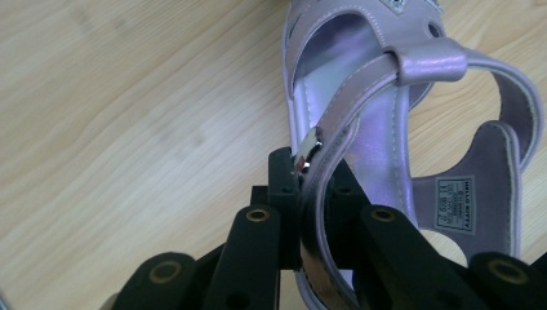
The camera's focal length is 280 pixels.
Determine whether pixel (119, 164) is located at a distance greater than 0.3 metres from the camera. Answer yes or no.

No

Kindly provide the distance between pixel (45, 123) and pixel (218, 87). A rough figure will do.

Approximately 0.12 metres

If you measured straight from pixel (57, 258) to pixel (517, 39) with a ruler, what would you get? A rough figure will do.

Approximately 0.36 metres

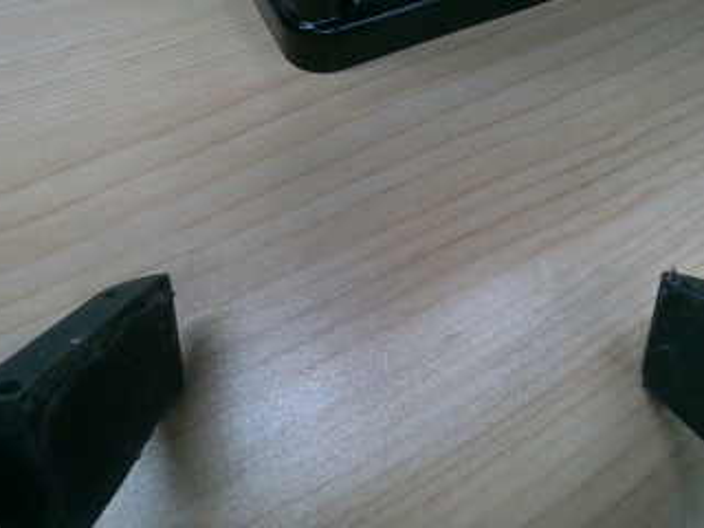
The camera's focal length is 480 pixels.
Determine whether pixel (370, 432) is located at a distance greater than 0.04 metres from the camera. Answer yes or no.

Yes

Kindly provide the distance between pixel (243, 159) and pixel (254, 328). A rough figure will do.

Approximately 0.05 metres

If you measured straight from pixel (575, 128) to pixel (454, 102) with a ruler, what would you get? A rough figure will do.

Approximately 0.03 metres

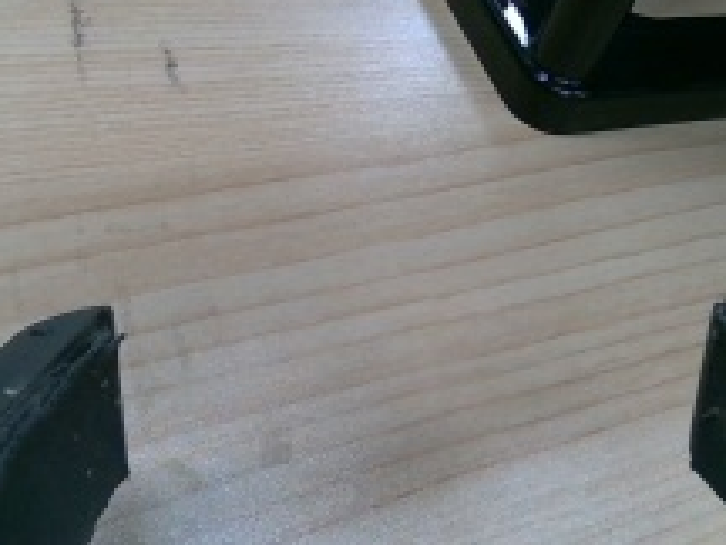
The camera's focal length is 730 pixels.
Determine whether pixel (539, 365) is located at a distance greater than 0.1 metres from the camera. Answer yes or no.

Yes

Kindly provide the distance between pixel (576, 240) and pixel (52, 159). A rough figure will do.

Approximately 0.12 metres

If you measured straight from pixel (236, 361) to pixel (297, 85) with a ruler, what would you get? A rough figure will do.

Approximately 0.08 metres

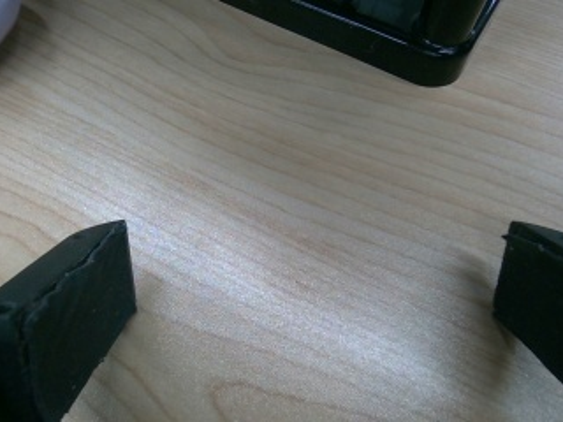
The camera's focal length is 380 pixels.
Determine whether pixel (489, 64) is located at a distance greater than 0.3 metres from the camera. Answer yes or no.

No

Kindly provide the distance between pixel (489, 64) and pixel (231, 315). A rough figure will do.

Approximately 0.12 metres

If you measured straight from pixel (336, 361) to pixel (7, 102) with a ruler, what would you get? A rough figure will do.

Approximately 0.14 metres

